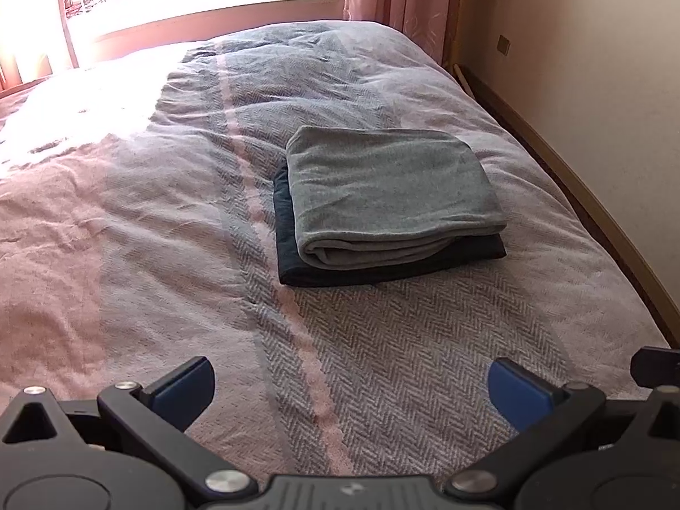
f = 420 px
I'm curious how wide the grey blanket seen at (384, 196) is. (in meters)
0.292m.
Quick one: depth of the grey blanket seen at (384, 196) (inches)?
23.5in.
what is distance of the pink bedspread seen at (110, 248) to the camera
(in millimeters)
593mm.
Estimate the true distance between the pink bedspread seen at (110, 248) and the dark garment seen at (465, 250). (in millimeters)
545mm.
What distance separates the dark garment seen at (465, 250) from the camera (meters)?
0.584m.
